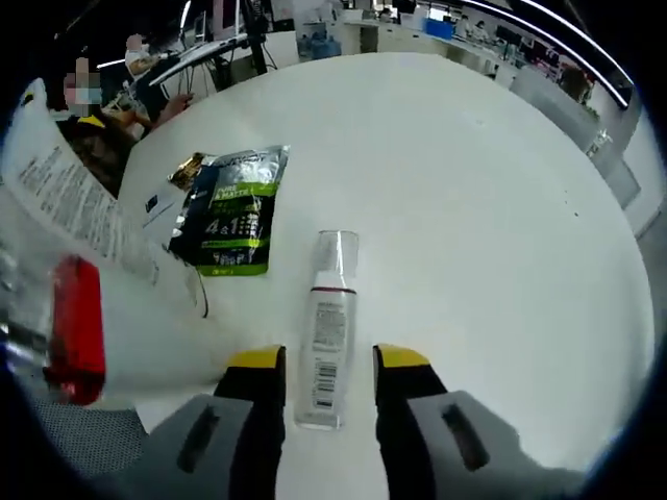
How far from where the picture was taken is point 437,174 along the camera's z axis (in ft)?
0.66

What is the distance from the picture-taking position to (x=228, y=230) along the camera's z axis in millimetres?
178

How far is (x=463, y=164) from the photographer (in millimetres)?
209

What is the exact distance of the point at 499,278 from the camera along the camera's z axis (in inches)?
5.70

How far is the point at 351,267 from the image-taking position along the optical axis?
0.431ft

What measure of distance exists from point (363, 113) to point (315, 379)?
1.029ft

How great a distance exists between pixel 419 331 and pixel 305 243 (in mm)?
106

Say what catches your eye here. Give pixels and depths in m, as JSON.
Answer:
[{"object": "small bottle", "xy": [327, 328], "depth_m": 0.112}, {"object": "round white table", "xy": [469, 168], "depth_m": 0.206}]

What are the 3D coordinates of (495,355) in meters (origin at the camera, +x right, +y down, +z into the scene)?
(0.123, 0.080, 0.117)

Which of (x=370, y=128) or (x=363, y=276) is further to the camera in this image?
(x=370, y=128)

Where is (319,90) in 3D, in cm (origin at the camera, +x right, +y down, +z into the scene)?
(-2.2, -28.8, 31.9)

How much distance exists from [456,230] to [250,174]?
20.9 centimetres

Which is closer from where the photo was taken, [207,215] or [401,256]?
[401,256]

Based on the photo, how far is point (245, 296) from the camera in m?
0.15

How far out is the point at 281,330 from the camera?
139 millimetres

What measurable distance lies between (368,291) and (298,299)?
1.92 inches

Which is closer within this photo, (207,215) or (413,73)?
(207,215)

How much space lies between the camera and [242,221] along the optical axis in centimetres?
18.1
